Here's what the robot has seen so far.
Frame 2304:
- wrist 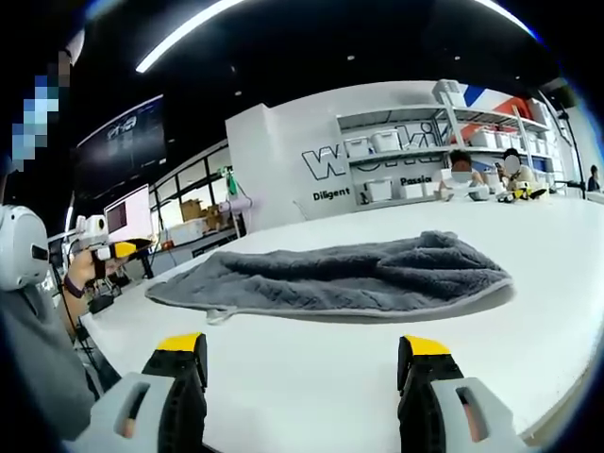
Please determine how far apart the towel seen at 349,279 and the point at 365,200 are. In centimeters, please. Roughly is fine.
My estimate is 227 cm.
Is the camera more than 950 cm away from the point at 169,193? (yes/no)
No.
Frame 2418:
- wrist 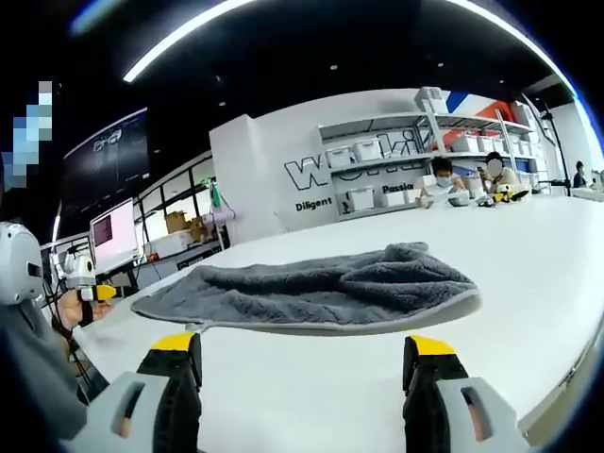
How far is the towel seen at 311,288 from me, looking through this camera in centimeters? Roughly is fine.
Roughly 26 cm from the viewpoint.
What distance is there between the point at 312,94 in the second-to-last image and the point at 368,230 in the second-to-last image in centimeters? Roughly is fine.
Roughly 291 cm.
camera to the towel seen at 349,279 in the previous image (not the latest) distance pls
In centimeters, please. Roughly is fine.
It's about 24 cm away.
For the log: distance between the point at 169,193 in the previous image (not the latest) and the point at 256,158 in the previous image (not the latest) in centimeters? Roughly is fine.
I'd say 297 cm.
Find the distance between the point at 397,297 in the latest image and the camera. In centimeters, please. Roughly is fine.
The point at 397,297 in the latest image sits about 18 cm away.
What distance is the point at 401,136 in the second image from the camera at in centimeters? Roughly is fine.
Approximately 238 cm.
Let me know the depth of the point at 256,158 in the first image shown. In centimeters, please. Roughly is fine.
Around 267 cm.
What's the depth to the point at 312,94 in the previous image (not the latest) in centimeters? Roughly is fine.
The camera is 243 cm from the point at 312,94 in the previous image (not the latest).
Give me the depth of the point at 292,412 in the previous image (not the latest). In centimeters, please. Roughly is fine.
About 9 cm.
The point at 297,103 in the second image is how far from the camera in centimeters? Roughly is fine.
256 cm, roughly.
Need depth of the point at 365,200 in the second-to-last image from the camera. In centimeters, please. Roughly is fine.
Its depth is about 233 cm.
